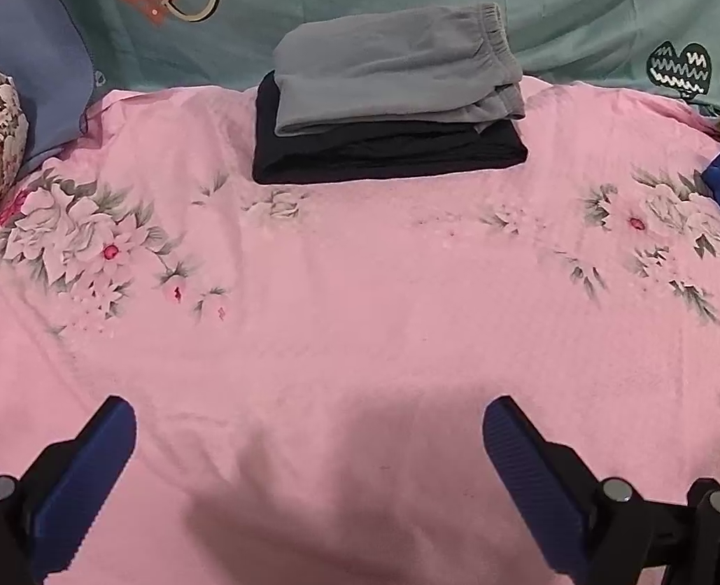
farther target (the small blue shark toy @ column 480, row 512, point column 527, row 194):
Small blue shark toy not visible
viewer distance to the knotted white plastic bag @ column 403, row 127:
No knotted white plastic bag visible
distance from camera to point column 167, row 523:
17 centimeters
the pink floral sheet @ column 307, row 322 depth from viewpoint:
26 centimeters
